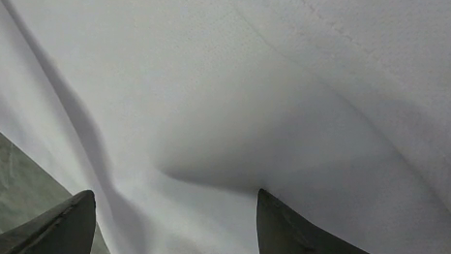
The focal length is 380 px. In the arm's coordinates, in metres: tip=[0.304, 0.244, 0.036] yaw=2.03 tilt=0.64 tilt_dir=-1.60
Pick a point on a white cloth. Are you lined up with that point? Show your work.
White cloth: pixel (178, 67)
Spot straight below the gripper: (200, 175)
Gap right in the image ~ -0.010 m
Gap up in the image ~ 0.046 m
Image right, in the arm's axes = (cos(yaw), sin(yaw)) = (cos(2.03), sin(2.03)) = (-0.443, 0.896)
Image up, in the arm's axes = (-sin(yaw), cos(yaw)) = (-0.896, -0.443)
Move = gap right * image right + gap up * image up = -0.010 * (-0.443, 0.896) + 0.046 * (-0.896, -0.443) = (-0.037, -0.029) m
Target = tip + move = (0.304, 0.244) + (-0.037, -0.029) = (0.267, 0.215) m
Length of the move = sqrt((-0.037)**2 + (-0.029)**2) = 0.047 m
Lined up (within 0.02 m)? 0.047 >= 0.02, so no
